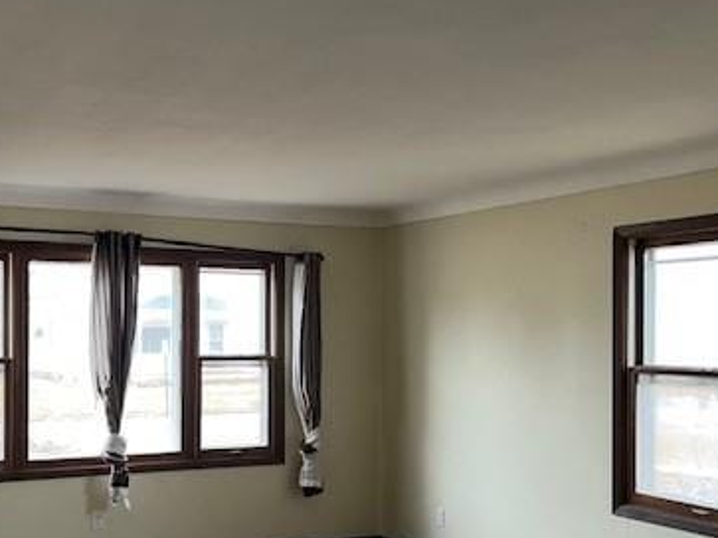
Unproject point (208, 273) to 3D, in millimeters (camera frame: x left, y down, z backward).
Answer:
(1028, 33, -6410)

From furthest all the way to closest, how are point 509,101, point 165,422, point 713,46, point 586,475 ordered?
point 165,422, point 586,475, point 509,101, point 713,46

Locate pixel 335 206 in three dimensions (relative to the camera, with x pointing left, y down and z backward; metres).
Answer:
(0.17, -0.43, -6.61)

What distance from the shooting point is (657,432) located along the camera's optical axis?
4911 millimetres

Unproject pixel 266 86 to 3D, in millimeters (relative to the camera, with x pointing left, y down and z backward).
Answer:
(326, -636, -3320)

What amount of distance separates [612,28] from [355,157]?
2.06 m

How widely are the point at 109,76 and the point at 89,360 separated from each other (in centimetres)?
312

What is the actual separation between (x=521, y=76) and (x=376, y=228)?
3801 mm

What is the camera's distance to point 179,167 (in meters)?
4.92

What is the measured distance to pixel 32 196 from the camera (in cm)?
566

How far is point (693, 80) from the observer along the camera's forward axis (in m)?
3.39

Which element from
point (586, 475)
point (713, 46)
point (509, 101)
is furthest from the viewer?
point (586, 475)

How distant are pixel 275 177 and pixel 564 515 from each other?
2478 millimetres

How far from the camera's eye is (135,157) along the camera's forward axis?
182 inches

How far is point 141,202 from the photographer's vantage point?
6040 mm

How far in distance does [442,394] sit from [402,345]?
1.90 feet

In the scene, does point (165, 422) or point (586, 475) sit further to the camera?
point (165, 422)

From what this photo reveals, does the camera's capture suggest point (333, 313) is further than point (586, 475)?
Yes

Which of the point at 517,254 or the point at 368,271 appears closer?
the point at 517,254

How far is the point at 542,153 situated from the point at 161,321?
9.28 ft

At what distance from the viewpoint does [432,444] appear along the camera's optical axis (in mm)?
6429

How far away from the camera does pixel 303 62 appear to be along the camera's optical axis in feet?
9.96

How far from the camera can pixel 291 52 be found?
9.59 ft
